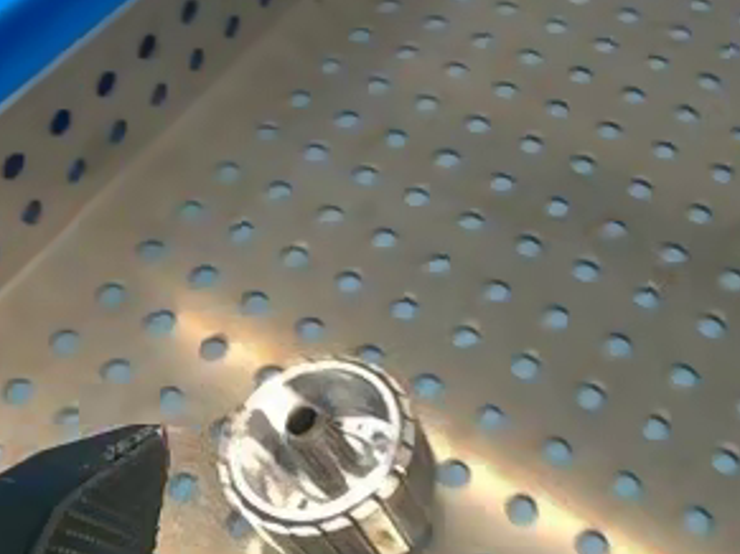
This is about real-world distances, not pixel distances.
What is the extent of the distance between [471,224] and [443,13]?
83 mm

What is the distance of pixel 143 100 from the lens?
0.268m

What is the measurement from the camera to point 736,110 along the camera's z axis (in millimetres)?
286

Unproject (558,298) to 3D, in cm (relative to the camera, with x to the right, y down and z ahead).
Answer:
(4.6, 0.5, 24.7)

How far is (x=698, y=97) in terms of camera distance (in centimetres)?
29.0

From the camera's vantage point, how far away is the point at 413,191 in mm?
272

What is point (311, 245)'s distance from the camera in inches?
10.19

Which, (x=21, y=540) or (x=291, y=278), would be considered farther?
(x=291, y=278)

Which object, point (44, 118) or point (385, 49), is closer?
point (44, 118)

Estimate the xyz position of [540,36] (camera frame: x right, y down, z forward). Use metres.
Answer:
(0.051, -0.072, 0.307)

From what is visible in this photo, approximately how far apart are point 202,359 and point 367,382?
0.174ft

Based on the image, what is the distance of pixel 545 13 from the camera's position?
0.313 metres

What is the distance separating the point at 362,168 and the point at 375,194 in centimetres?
1.1

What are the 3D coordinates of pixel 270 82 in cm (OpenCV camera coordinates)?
(-2.9, -5.6, 29.6)

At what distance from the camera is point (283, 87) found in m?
0.294

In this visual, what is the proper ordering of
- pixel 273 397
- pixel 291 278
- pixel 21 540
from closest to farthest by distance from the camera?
1. pixel 21 540
2. pixel 273 397
3. pixel 291 278

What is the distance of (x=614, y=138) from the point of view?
0.280m

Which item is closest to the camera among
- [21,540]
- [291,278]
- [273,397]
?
[21,540]

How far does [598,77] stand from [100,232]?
0.487 ft

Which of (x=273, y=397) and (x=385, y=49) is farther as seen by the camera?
(x=385, y=49)

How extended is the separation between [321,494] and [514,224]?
10.2 cm

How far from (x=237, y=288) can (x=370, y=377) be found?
62 millimetres

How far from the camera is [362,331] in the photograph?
24.1cm
